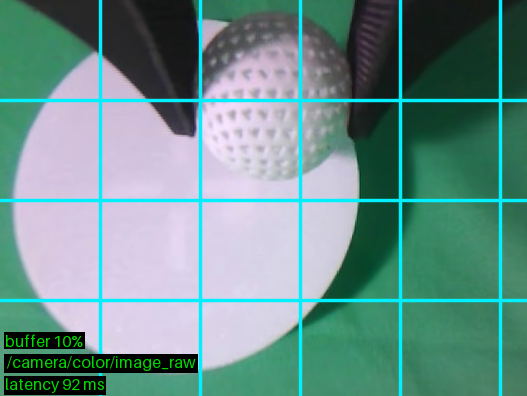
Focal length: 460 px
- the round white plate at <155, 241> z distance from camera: 16.0 centimetres.
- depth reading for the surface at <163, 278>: 15.7 centimetres.
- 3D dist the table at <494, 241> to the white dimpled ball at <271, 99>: 11.0 centimetres.
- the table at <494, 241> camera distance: 16.5 centimetres.
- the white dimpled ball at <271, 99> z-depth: 10.0 centimetres.
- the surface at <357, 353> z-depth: 16.0 centimetres.
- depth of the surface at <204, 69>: 10.5 centimetres.
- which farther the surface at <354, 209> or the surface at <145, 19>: The surface at <354, 209>.
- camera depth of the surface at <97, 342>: 15.5 centimetres.
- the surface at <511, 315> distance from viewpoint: 16.1 centimetres.
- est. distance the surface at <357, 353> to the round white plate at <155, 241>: 8.1 centimetres.
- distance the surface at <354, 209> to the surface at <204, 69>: 7.2 centimetres.
